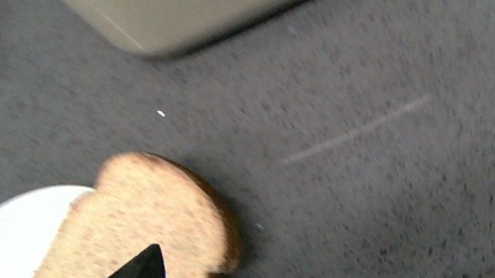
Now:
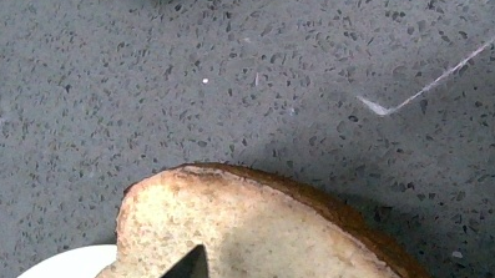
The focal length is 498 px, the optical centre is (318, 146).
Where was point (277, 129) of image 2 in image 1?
[192, 148]
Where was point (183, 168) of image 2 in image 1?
[141, 153]
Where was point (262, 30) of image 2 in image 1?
[200, 95]
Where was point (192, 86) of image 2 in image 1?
[151, 113]
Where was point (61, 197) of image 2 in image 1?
[51, 158]
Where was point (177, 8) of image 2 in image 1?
[155, 67]
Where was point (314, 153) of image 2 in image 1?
[207, 165]
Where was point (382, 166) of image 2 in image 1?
[237, 178]
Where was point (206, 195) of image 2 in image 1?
[148, 167]
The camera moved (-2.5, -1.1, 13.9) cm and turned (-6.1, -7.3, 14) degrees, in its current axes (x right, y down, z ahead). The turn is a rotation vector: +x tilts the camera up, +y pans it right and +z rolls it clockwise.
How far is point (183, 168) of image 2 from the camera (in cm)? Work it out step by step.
Match in image 1: (141, 153)
Lens distortion: small
Corrected for the turn = (141, 153) rotated by (6.1, 7.3, -14) degrees = (209, 135)
Shift in y = 135 − 168 = -33 px
Pixels from centre = 135 − 146 = -11 px
Depth = (focal length × move down − pixels from centre × move ahead) ÷ shift = (498 × (-1.1) − (-11) × 13.9) ÷ (-33) = (-547.8 − (-152.9)) ÷ (-33) = -394.9 ÷ (-33) = 12.0 cm
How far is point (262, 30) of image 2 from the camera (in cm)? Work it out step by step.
Match in image 1: (200, 95)
Lens distortion: small
Corrected for the turn = (200, 95) rotated by (6.1, 7.3, -14) degrees = (249, 65)
Shift in y = 65 − 30 = 35 px
Pixels from centre = 65 − 146 = -81 px
Depth = (focal length × move down − pixels from centre × move ahead) ÷ shift = (498 × (-1.1) − (-81) × 13.9) ÷ 35 = (-547.8 − (-1125.9)) ÷ 35 = 578.1 ÷ 35 = 16.5 cm
